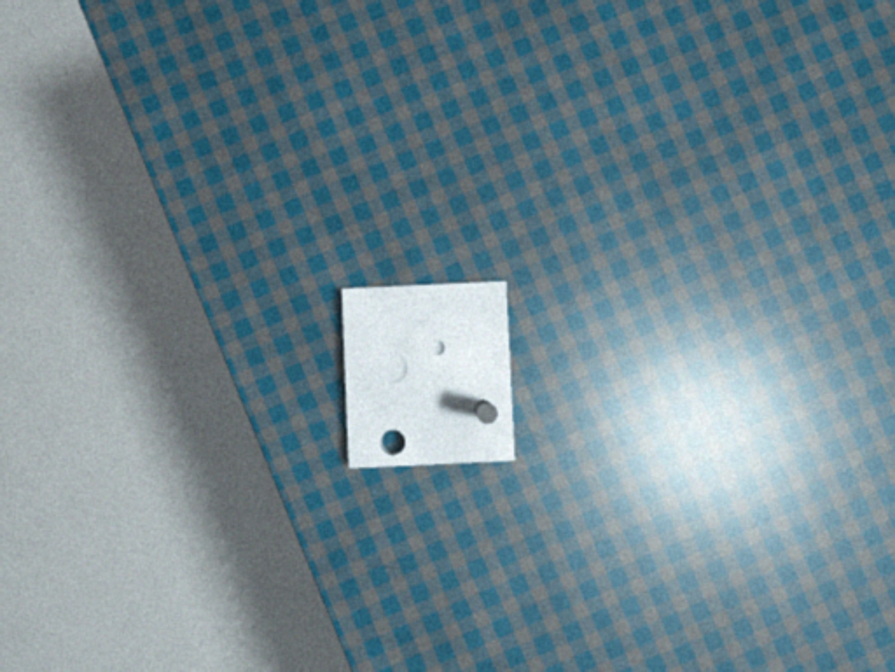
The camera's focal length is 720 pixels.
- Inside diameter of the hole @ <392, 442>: 2.1 cm
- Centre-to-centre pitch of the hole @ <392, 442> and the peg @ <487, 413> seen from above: 7.7 cm
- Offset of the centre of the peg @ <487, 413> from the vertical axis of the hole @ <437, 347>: 6.1 cm
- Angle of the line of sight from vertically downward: 3 degrees
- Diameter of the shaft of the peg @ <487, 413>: 1.5 cm
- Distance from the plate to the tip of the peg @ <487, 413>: 6.1 cm
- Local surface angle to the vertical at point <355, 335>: 90 degrees
